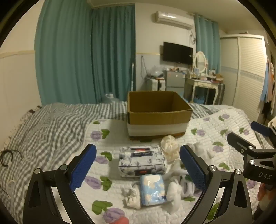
Input: Depth estimate for the small blue tissue pack at <152, 189>, please. Answer in a sentence.
Output: The estimated depth of the small blue tissue pack at <152, 189> from the camera is 0.187 m.
Input: Find the depth of the open cardboard box at <159, 114>. Answer in a sentence.
Output: From the lens, the open cardboard box at <159, 114> is about 0.311 m away.
Input: Who's farther from the camera here, pixel <102, 35> or the floral tissue pack at <141, 161>? Answer in a sentence.
Output: Of pixel <102, 35> and the floral tissue pack at <141, 161>, the more remote from the camera is pixel <102, 35>.
Input: Is the camera closer to pixel <77, 178> than to pixel <111, 101>? (Y/N)
Output: Y
Input: 1 m — is pixel <166, 39> closer than that to the camera? (Y/N)
Output: N
